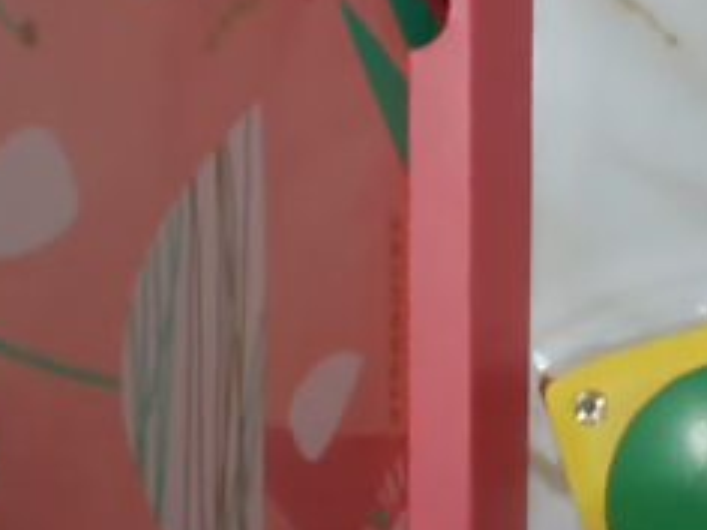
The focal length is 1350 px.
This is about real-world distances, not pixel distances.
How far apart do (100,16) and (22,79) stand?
22mm

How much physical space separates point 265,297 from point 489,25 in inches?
4.07

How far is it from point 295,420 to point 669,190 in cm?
12.9

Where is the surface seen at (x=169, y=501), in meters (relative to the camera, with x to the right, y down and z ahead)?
(-0.033, 0.043, 0.248)

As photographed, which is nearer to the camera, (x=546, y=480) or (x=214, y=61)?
(x=214, y=61)

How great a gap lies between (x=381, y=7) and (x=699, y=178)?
0.097m

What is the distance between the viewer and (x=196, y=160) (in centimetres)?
25.7

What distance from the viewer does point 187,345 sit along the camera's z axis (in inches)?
9.97

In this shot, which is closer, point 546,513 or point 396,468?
point 396,468

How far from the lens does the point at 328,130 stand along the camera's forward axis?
30.0cm

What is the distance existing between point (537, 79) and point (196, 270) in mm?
136

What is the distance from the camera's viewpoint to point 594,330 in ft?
1.164

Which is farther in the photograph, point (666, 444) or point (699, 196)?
point (699, 196)

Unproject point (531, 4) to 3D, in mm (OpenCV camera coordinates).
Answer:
(47, -68, 355)

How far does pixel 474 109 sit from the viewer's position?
1.089 ft

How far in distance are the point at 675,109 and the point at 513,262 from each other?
0.060m

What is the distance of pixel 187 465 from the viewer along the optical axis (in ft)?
0.829

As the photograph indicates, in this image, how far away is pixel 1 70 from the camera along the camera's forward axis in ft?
0.704

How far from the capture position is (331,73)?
301 millimetres

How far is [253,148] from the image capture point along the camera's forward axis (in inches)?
10.77

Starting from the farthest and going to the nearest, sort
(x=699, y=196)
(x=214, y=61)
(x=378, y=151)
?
(x=699, y=196) > (x=378, y=151) > (x=214, y=61)

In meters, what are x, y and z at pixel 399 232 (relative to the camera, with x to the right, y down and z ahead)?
(0.011, -0.008, 0.328)

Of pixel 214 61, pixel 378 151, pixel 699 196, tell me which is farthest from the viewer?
pixel 699 196
